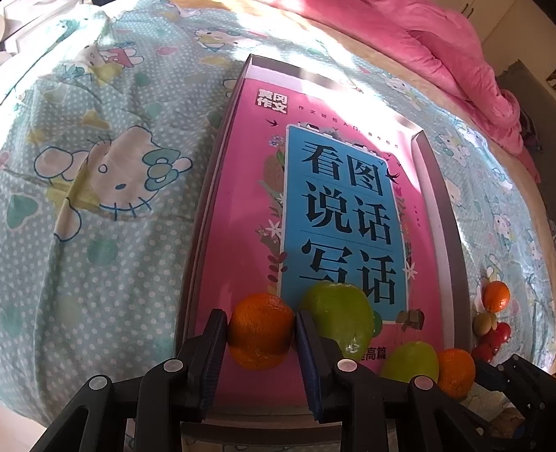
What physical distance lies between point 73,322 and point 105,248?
47mm

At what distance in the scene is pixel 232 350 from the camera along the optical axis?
108 millimetres

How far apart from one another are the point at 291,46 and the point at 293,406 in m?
0.431

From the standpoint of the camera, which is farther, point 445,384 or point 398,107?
point 398,107

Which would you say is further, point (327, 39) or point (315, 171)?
point (327, 39)

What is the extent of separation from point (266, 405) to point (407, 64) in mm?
816

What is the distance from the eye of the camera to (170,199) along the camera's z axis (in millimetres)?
141

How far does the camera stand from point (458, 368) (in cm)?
12.3

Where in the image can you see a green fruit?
[341, 316]

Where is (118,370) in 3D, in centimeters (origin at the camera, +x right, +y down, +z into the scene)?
(-8.3, 7.4, 9.9)

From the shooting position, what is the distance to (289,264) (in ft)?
0.520

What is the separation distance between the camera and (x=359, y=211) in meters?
0.198

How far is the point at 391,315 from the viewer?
0.168 meters

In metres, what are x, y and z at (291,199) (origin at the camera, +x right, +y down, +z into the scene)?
(0.009, -0.019, 0.180)

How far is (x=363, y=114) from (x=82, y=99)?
11.31 inches

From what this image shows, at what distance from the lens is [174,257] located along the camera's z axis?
13.2 cm

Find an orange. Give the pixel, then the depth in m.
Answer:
(260,330), 0.105 m

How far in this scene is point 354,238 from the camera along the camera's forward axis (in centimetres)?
18.4

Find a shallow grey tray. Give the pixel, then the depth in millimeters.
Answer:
(440, 224), 220 millimeters

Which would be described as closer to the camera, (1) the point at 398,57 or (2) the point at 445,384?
(2) the point at 445,384
